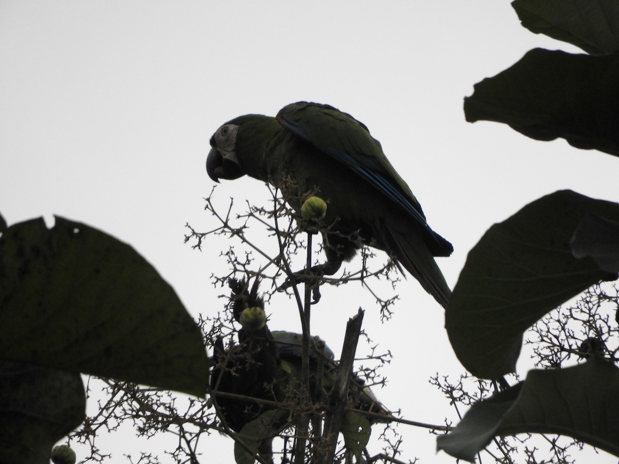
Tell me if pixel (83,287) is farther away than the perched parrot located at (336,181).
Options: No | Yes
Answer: No
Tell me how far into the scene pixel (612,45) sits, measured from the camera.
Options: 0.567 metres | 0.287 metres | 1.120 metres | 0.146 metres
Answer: 0.567 metres
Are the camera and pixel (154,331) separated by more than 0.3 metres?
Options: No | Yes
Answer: Yes
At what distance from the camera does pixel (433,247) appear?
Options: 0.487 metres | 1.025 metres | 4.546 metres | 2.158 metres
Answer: 1.025 metres
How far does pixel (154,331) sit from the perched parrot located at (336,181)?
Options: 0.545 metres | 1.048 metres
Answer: 0.545 metres
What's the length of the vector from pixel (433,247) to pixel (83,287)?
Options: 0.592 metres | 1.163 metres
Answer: 0.592 metres
